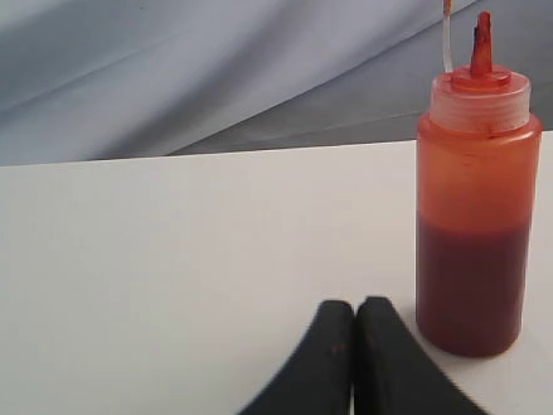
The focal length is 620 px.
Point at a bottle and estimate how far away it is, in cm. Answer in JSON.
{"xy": [476, 218], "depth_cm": 34.6}
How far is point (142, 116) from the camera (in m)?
1.23
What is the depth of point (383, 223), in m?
0.55
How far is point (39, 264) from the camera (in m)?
0.52
